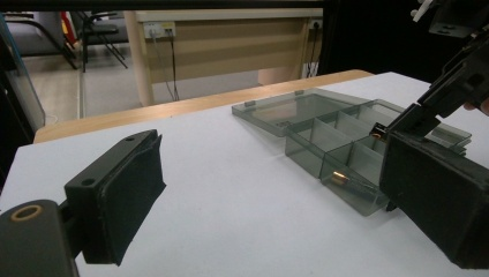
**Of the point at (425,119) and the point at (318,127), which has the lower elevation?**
point at (318,127)

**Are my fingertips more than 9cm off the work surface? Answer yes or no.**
Yes

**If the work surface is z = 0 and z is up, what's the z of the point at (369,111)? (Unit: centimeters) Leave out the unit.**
3.9

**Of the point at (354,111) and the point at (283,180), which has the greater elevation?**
point at (354,111)

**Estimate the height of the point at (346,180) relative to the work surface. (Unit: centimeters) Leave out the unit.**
2.7

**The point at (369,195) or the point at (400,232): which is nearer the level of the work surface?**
point at (400,232)

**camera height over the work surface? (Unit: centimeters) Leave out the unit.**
19.4

